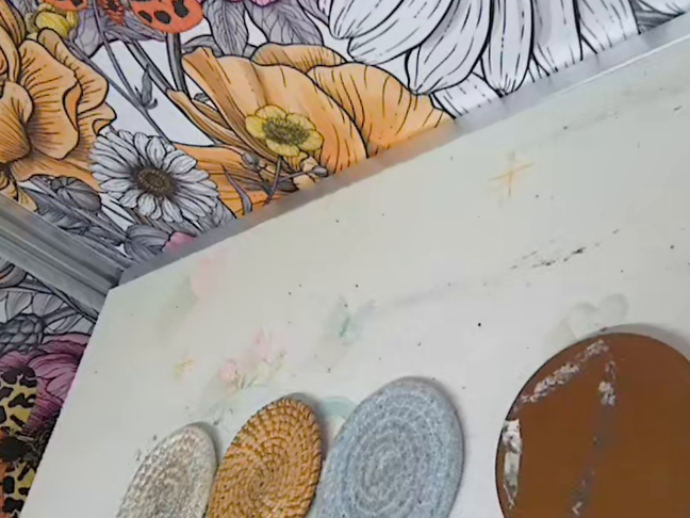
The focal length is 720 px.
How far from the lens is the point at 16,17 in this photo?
607mm

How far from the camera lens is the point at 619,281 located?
1.181 ft

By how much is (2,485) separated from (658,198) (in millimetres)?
693

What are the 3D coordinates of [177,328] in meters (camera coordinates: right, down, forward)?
(-0.147, 0.064, 0.678)

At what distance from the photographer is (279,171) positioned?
26.73 inches

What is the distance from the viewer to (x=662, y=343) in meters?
0.31

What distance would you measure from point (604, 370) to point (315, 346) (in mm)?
239

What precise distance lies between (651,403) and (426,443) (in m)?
0.13

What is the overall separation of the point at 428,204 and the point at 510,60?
11.5 centimetres

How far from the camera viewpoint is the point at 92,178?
2.499ft

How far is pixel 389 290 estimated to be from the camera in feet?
1.61

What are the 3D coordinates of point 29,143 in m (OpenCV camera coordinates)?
(-0.290, -0.097, 0.737)

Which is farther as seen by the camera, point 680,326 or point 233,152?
point 233,152

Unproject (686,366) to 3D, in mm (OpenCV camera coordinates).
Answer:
(153, 45, 298)

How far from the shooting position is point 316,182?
67.7 centimetres

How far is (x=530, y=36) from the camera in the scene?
0.50 m

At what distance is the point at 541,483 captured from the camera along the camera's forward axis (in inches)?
12.56

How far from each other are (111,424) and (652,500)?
51.7 cm

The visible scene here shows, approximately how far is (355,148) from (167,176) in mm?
201
